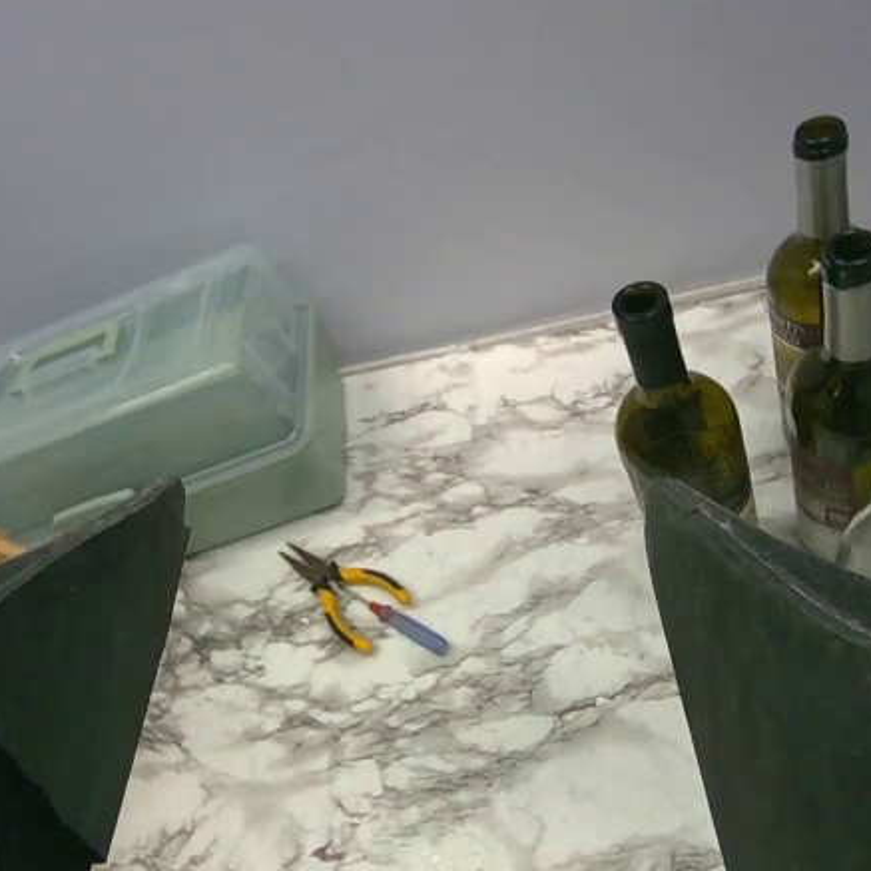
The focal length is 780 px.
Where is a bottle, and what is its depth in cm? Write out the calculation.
Position in the image: (678, 427)
Edges: (616, 418), (729, 395)
Span in pixels = sqrt((729 - 616)^2 + (418 - 395)^2) = 115 px
Physical span: about 6.7 cm
Distance = focal length * physical span / span in pixels = 780 * 6.7 / 115 = 45.4 cm
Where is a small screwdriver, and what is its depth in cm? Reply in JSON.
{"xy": [429, 640], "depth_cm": 64.8}
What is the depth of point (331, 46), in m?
0.649
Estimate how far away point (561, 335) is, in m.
0.829
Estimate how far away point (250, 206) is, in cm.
77.3
